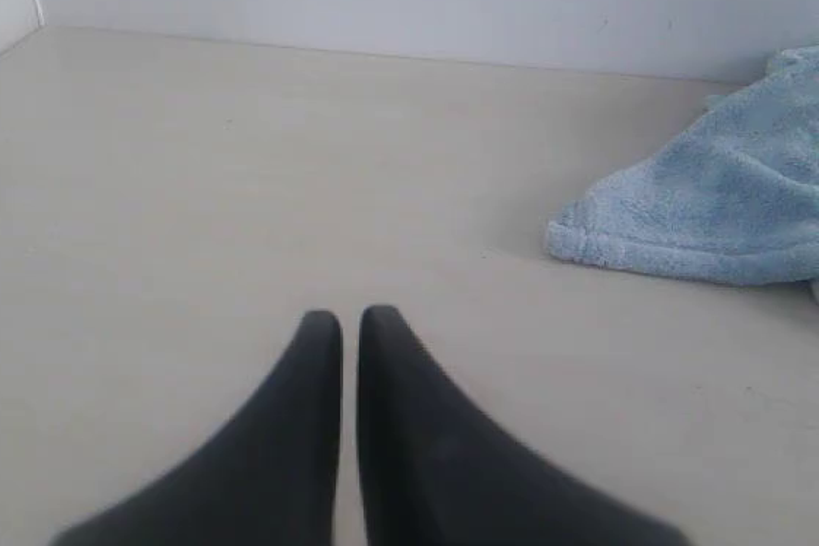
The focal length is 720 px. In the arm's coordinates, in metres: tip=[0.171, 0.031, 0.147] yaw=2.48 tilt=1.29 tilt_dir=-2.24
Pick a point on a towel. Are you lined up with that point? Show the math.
Towel: at (720, 206)
Spot straight below the gripper: below the picture
Gap right in the picture ≈ 0.232 m
Gap up in the picture ≈ 0.282 m
Picture right, in the arm's axes = (cos(yaw), sin(yaw)) = (cos(2.48), sin(2.48)) = (-0.789, 0.614)
Picture up, in the arm's axes = (-sin(yaw), cos(yaw)) = (-0.614, -0.789)
Move = gap right × picture right + gap up × picture up = 0.232 × (-0.789, 0.614) + 0.282 × (-0.614, -0.789) = (-0.356, -0.080) m
New position = tip + move = (0.171, 0.031) + (-0.356, -0.080) = (-0.185, -0.049) m
Length of the move = √((-0.356)² + (-0.080)²) = 0.365 m
Lined up (within 0.02 m)? 0.365 ≥ 0.02, so no
